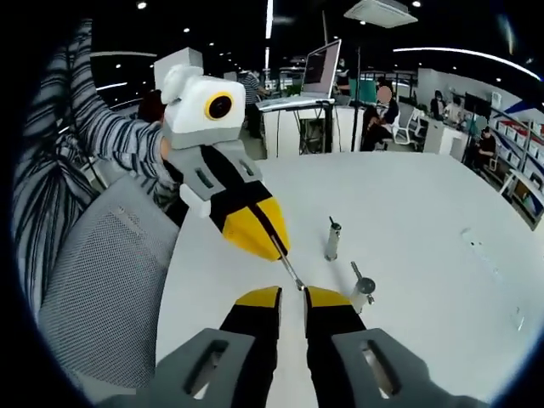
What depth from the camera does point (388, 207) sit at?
0.329 metres

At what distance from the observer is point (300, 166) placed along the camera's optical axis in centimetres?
49.7

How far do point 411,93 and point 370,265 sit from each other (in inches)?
209.02

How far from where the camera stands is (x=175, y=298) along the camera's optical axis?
0.197 metres

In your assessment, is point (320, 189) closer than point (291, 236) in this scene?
No

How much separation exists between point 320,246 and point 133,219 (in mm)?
324

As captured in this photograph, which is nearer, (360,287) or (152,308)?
(360,287)

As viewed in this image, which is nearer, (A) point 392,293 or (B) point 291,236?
(A) point 392,293

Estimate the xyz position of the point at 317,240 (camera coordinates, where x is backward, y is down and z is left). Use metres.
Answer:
(-0.278, 0.054, -0.054)

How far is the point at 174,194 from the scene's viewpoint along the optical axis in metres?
0.671

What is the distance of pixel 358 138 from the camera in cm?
188.4

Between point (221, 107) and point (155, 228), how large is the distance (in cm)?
26.3

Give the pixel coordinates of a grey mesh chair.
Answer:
(111, 281)

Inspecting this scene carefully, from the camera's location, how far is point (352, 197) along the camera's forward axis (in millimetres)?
366

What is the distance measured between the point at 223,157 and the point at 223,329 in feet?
0.484

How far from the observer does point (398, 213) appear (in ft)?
1.025

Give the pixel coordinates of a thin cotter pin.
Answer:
[285, 259]

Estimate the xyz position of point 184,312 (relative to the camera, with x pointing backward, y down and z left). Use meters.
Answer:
(-0.182, 0.141, 0.132)

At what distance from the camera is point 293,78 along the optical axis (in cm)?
372.0
